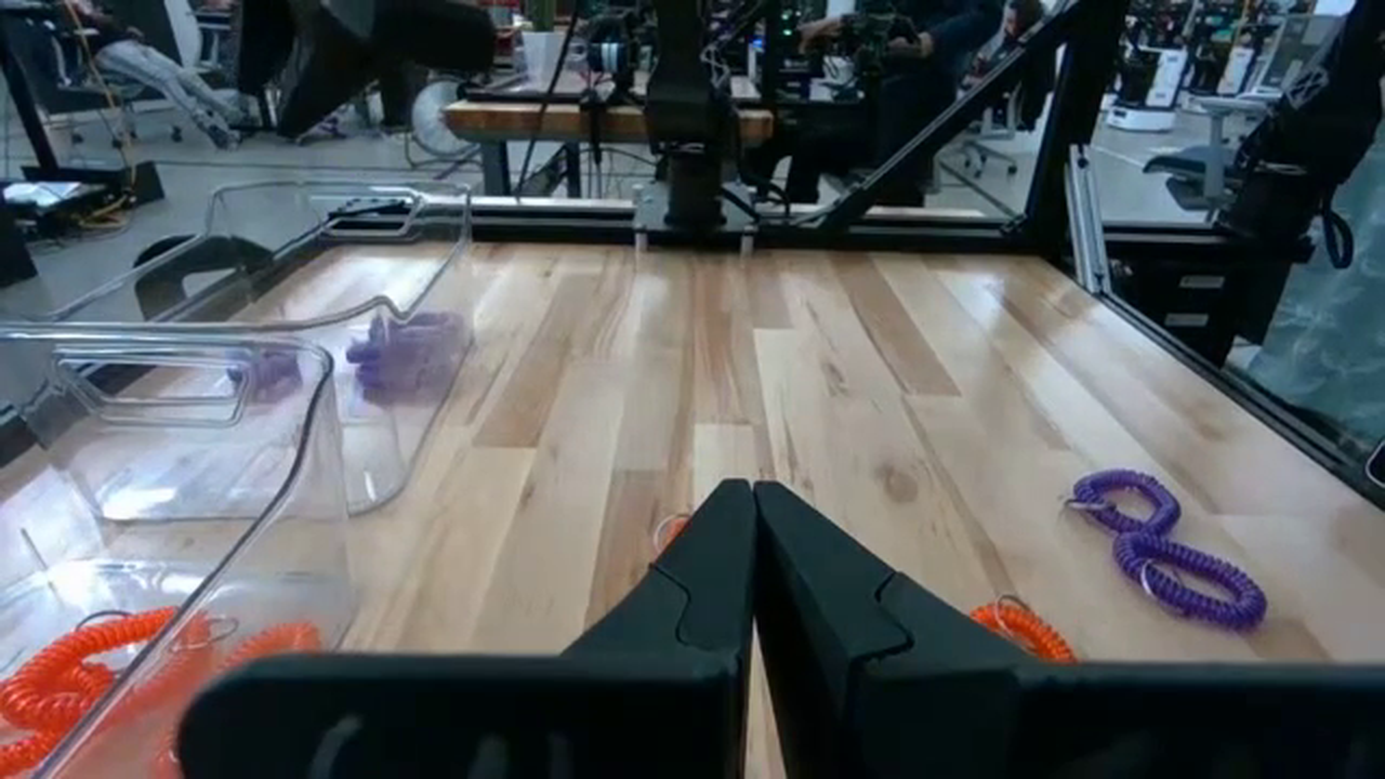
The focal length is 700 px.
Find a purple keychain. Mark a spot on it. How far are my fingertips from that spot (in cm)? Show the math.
Where the fingertips would meet: pixel (763, 519), depth ≈ 11.0 cm
Purple keychain: pixel (1141, 548), depth ≈ 31.9 cm
Forward = object depth - fingertip depth = 31.9 - 11.0 = 20.9 cm
Right of the fingertips ≈ 19.3 cm
Down from the fingertips ≈ 5.0 cm
Total distance = sqrt(forward^2 + right^2 + down^2) = sqrt(20.9^2 + 19.3^2 + 5.0^2) = 28.9 cm
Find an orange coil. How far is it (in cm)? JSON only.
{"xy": [1011, 617], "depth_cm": 27.4}
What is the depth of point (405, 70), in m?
0.311
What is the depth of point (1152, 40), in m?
3.177
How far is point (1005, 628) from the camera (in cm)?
27.2
